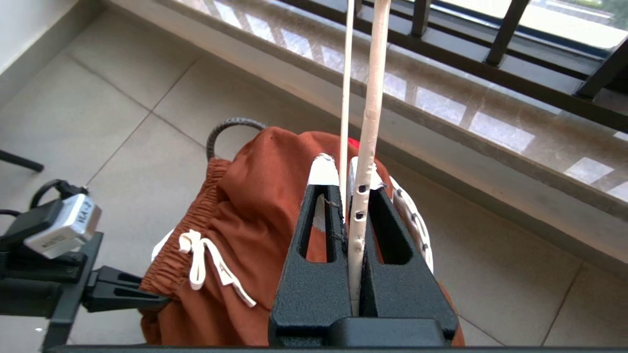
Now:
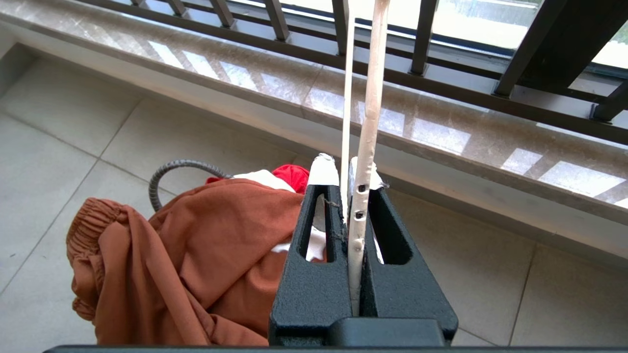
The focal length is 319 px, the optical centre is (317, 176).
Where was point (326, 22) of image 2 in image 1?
[404, 1]
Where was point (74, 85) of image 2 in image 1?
[136, 38]
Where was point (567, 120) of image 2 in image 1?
out of view
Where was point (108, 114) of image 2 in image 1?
[164, 70]
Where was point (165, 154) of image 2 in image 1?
[213, 116]
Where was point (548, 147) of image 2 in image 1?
[626, 161]
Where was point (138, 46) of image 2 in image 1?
[203, 5]
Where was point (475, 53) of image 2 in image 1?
[561, 50]
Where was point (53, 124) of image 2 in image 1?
[113, 73]
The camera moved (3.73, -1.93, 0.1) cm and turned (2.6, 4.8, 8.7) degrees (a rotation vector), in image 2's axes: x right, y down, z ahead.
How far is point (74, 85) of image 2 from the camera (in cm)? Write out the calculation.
Match in image 1: (136, 38)
Lens distortion: small
Corrected for the turn = (136, 38) rotated by (-2.6, -4.8, -8.7) degrees = (83, 80)
Disparity in x = 83 - 74 = 9 px, too small to triangulate
Depth by eye ~ 111.6 cm
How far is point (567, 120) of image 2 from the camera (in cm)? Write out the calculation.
Match in image 1: out of view, so can't triangulate
Depth by eye ~ 42.6 cm
